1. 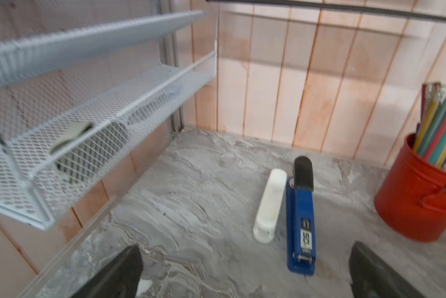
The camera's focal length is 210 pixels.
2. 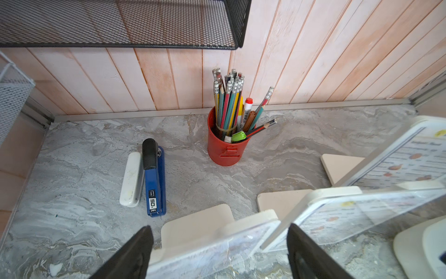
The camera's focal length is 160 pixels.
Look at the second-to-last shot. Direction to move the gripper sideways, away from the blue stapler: left.
